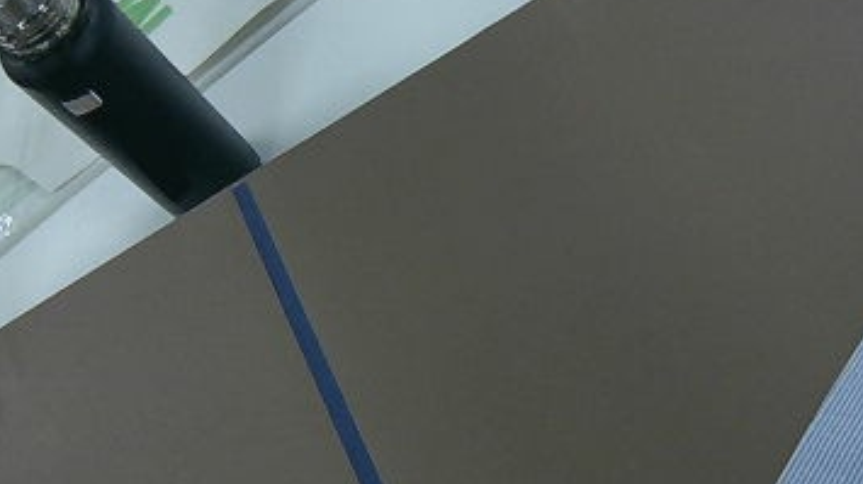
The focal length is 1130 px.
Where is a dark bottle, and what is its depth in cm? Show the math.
Pixel: (71, 49)
Endpoints: (59, 117), (142, 35)
Size in pixels = √((142 - 59)² + (117 - 35)²) = 117 px
True size ≈ 6.8 cm
Distance = focal length × true size / size in pixels = 1130 × 6.8 / 117 = 65.7 cm
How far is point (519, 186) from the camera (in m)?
0.602
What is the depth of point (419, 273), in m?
0.594
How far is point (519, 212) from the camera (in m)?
0.595
